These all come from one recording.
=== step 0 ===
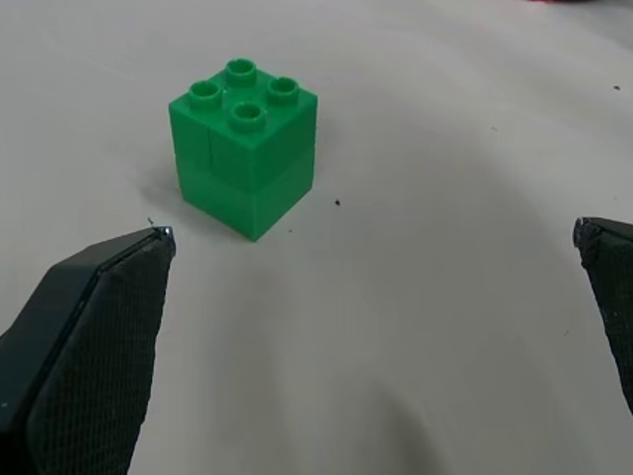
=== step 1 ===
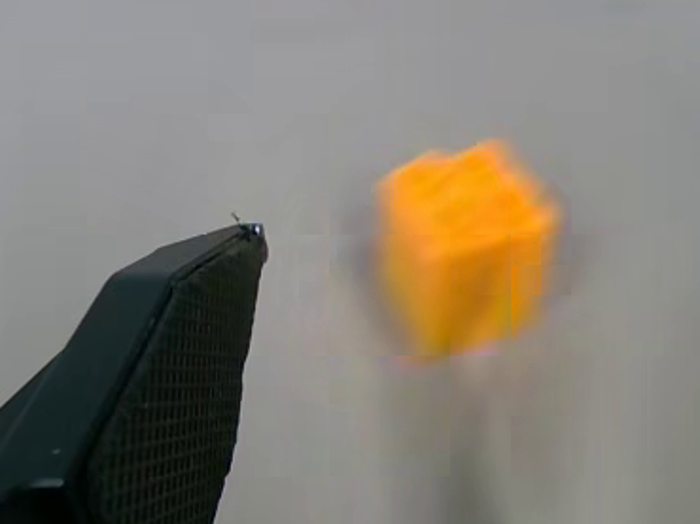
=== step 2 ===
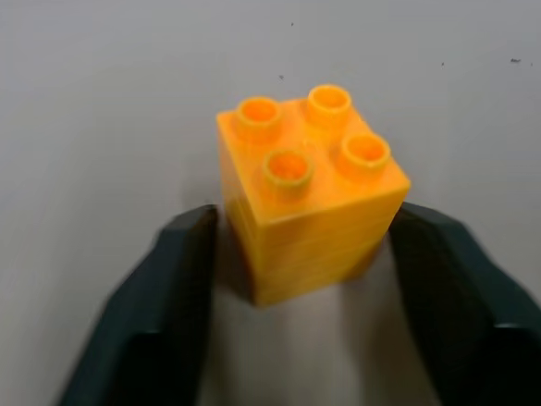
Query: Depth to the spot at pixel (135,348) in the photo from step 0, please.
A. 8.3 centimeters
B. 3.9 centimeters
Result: A. 8.3 centimeters
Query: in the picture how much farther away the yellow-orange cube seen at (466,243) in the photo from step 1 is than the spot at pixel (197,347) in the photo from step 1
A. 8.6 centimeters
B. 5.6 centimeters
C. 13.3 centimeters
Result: A. 8.6 centimeters
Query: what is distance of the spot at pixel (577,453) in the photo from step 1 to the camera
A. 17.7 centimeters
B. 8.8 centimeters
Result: A. 17.7 centimeters
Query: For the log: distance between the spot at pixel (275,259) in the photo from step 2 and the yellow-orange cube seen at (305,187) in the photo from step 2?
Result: 1.8 centimeters
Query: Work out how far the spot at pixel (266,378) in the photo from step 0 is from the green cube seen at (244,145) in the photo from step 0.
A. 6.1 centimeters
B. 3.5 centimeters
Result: A. 6.1 centimeters
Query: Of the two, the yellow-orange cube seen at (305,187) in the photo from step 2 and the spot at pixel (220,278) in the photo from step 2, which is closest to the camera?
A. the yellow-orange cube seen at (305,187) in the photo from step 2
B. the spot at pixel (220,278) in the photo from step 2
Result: A. the yellow-orange cube seen at (305,187) in the photo from step 2
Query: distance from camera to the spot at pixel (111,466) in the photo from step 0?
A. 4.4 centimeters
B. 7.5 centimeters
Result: B. 7.5 centimeters
